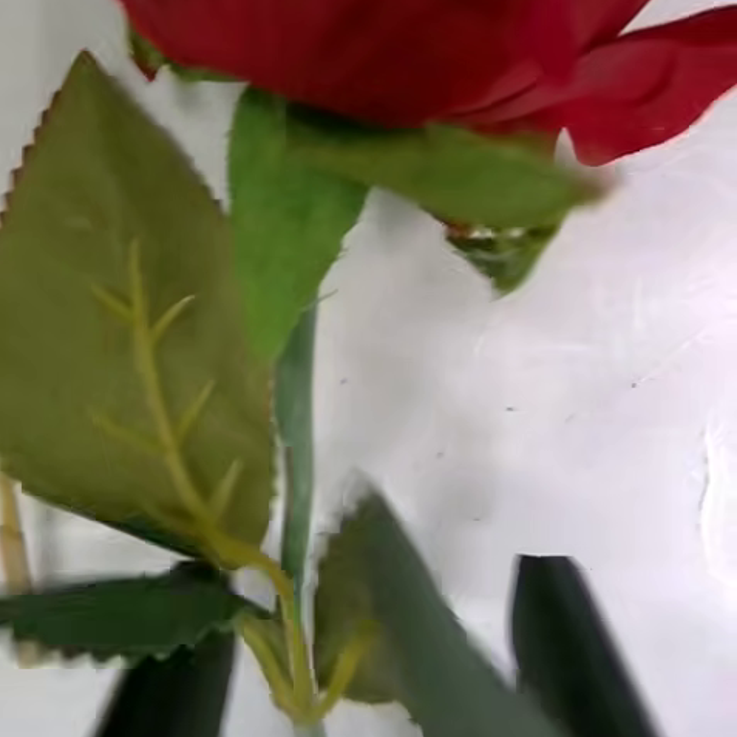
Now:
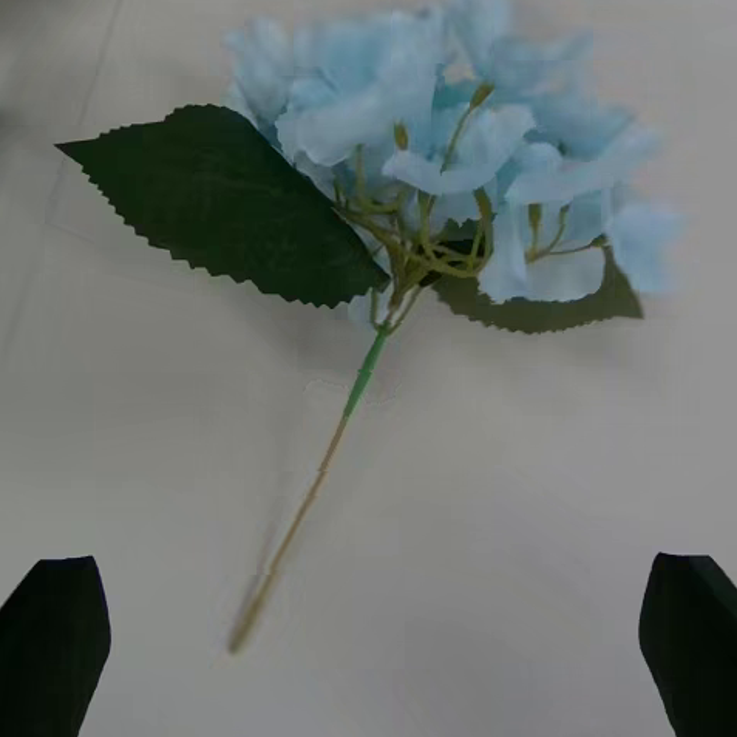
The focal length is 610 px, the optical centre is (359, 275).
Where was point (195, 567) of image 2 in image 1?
out of view
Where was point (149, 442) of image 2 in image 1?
out of view
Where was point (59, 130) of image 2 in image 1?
out of view
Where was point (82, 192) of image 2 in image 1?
out of view
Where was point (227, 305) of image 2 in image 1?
out of view
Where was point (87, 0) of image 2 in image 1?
out of view
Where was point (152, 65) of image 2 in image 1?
out of view
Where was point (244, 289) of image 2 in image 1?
out of view
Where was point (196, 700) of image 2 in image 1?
out of view
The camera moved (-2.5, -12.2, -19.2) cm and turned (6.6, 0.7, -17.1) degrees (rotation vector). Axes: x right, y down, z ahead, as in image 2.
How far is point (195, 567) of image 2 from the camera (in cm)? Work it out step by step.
Same point in image 1: out of view, so can't triangulate
Depth by eye ~ 30.1 cm
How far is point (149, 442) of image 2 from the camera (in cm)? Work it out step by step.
Same point in image 1: out of view, so can't triangulate
Depth by eye ~ 29.1 cm
